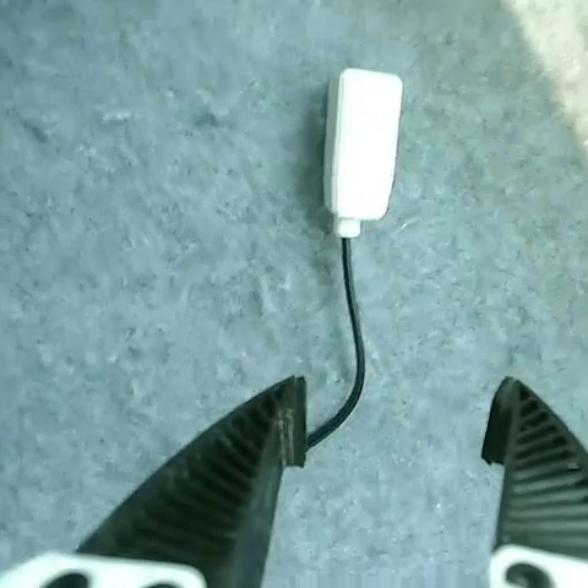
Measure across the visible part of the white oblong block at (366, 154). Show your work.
Actual span: about 2.6 cm
Endpoints: (325, 150), (396, 157)
Span in pixels = sqrt((396 - 325)^2 + (157 - 150)^2) = 71 px
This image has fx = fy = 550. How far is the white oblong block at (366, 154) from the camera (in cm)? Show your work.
Depth = focal length * actual span / span in pixels = 550 * 2.6 / 71 = 20.1 cm
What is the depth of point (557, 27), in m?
0.216
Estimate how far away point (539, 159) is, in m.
0.227
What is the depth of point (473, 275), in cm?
23.5
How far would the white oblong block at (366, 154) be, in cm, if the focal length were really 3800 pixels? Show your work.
Depth = focal length * actual span / span in pixels = 3800 * 2.6 / 71 = 139.2 cm
